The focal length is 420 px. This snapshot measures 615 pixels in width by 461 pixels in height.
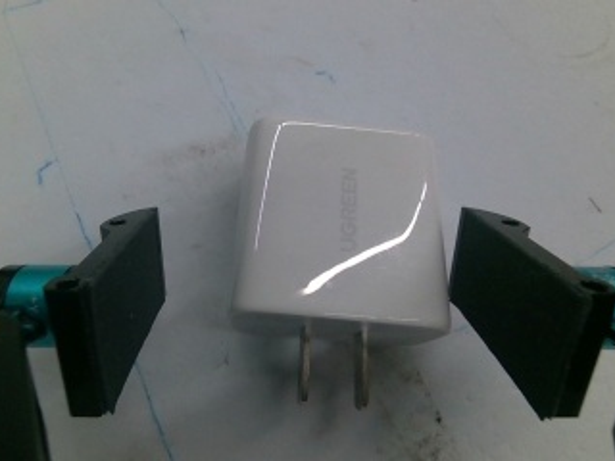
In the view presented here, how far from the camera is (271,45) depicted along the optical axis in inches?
5.74

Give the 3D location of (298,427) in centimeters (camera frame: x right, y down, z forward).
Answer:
(-0.2, 4.7, 9.9)

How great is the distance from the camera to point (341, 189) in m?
0.095

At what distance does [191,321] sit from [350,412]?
0.148 ft

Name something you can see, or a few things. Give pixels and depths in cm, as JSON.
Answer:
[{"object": "white charger", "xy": [341, 231], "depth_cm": 9.0}]

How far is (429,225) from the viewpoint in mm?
95

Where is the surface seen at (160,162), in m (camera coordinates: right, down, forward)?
(-0.044, -0.020, 0.121)

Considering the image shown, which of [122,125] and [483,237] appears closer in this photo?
[483,237]

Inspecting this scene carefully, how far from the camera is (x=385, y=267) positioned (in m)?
0.088

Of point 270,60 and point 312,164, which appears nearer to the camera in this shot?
point 312,164

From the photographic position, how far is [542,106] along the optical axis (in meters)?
0.153

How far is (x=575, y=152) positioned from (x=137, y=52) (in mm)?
151

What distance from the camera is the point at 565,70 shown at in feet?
0.532

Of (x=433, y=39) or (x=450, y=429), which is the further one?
(x=433, y=39)

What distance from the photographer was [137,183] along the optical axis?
0.117 m

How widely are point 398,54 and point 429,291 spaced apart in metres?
0.100

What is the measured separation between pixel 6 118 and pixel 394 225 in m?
0.118

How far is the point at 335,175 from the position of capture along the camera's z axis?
96 millimetres
